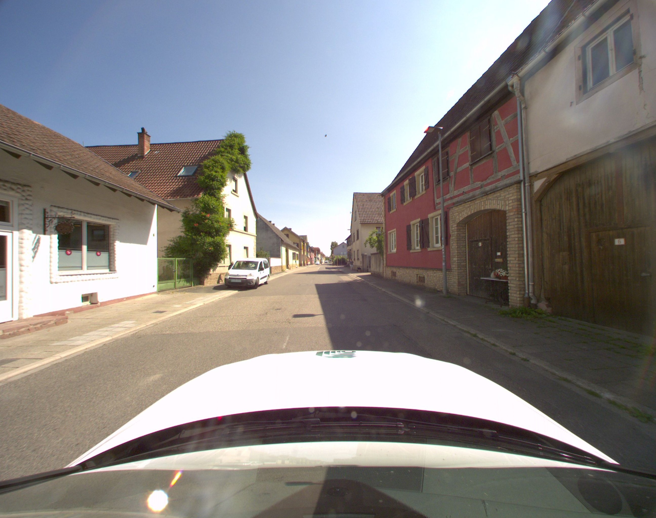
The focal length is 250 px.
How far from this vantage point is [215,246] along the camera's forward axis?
14369 mm

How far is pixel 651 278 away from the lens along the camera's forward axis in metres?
4.18

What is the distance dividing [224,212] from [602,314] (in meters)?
18.5

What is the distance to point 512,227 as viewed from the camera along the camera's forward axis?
21.6 ft

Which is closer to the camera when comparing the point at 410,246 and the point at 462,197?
the point at 462,197

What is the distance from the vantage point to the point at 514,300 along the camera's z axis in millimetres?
6576

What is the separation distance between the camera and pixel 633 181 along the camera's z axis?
4.43 m

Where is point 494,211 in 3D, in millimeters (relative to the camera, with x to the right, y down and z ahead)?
(5106, -1423, 7734)

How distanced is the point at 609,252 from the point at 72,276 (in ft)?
44.2

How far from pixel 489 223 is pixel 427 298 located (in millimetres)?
3229

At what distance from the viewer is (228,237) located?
18.2 meters

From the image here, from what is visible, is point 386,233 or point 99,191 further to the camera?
point 386,233

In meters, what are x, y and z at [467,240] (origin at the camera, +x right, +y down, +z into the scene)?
(5.01, -0.61, 9.15)

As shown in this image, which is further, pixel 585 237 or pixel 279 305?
pixel 279 305

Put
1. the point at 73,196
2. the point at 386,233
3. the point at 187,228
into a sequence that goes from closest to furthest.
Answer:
the point at 73,196 < the point at 187,228 < the point at 386,233

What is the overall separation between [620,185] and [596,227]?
82cm

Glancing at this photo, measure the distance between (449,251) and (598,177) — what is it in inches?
200

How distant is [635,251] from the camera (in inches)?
173

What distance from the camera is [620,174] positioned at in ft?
15.1

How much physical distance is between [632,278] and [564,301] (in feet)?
4.59

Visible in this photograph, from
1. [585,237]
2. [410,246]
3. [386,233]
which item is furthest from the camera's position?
[386,233]

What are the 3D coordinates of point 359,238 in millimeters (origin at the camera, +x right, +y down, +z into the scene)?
(3441, -2328, 30977)

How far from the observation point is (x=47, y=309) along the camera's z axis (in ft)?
21.9
